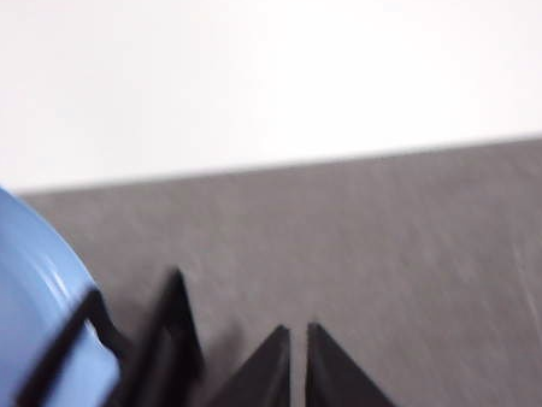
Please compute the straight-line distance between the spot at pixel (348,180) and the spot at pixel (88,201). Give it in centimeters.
approx. 33.7 cm
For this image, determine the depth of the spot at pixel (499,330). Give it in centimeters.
approx. 36.2 cm
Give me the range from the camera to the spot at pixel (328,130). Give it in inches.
approx. 28.7 in
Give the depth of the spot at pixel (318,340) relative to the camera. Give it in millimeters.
approx. 111 mm
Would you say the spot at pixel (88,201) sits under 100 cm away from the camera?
yes
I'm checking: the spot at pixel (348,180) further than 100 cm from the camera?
no
